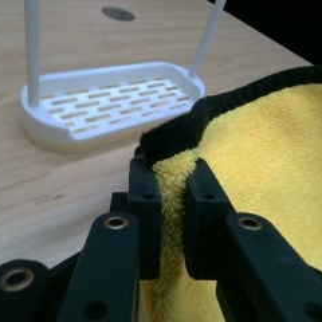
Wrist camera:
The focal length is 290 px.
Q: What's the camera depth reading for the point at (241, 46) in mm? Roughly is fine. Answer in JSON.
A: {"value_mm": 459}
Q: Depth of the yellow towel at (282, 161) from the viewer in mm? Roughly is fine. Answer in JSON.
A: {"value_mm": 152}
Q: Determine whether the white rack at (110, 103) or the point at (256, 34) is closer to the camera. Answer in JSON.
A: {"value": "white rack at (110, 103)"}
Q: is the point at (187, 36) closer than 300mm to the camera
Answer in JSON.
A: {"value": false}
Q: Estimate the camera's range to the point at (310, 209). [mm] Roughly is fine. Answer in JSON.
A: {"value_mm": 156}
